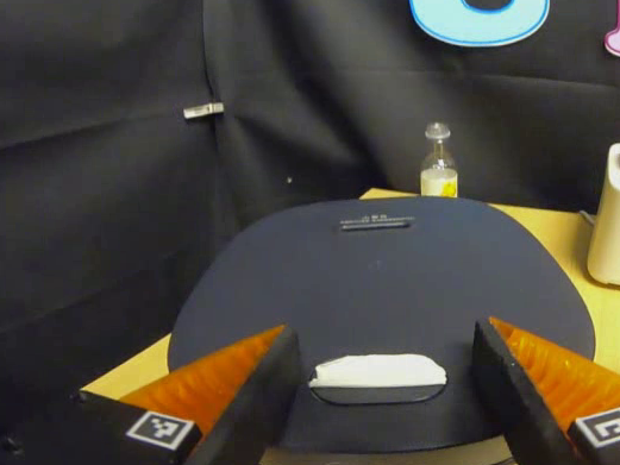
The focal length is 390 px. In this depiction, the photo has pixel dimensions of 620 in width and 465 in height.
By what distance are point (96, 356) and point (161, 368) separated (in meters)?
0.51

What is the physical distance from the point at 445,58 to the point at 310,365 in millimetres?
708

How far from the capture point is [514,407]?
0.09m

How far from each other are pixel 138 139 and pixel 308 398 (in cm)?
81.8

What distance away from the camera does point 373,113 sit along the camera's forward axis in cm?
78.0

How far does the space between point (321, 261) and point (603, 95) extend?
0.65m

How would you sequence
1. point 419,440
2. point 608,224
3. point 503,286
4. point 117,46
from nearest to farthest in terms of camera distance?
point 419,440 < point 503,286 < point 608,224 < point 117,46

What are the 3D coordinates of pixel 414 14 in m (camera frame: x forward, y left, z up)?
(0.624, -0.196, 0.494)

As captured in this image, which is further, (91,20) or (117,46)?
(117,46)

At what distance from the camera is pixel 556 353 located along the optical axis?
105 mm

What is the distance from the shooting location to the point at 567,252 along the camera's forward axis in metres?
0.48

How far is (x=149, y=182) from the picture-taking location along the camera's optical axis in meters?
0.84

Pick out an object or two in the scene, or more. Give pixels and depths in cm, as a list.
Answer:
- pale lid button (377, 371): 14.4 cm
- rice cooker (387, 296): 19.3 cm

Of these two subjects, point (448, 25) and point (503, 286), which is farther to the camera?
point (448, 25)

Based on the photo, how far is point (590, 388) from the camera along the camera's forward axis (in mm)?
81

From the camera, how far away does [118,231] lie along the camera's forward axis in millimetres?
789

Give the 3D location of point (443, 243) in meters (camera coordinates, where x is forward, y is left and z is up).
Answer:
(0.229, -0.083, -0.009)

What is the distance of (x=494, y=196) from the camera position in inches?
28.31
